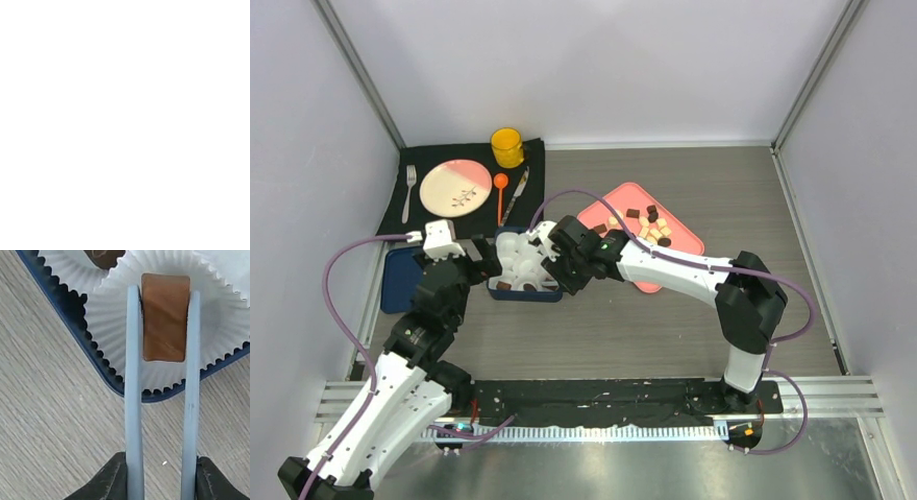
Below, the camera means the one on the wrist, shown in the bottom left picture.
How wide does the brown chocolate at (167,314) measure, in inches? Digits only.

0.6

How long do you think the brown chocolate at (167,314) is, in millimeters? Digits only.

31

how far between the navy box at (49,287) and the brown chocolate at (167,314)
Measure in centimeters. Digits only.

5.7

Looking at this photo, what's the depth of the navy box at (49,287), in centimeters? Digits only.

16.5

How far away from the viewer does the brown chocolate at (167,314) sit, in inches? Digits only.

5.6

